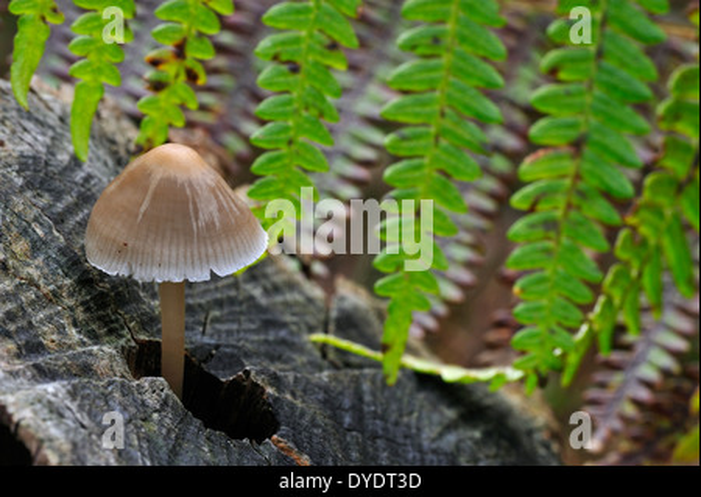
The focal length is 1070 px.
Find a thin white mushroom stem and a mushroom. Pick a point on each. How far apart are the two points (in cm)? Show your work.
Thin white mushroom stem: pixel (173, 334), depth ≈ 20.7 cm
Mushroom: pixel (173, 234), depth ≈ 19.8 cm
Gap in the image plane ≈ 1.9 cm
Depth gap = 20.7 − 19.8 = 0.9 cm
Straight-line distance = √(gap in the image plane² + depth gap²) = √(1.9² + 0.9²) = 2.1 cm
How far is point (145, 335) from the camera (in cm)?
21.8
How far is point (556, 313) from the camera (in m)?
0.244
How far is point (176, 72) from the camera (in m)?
0.236
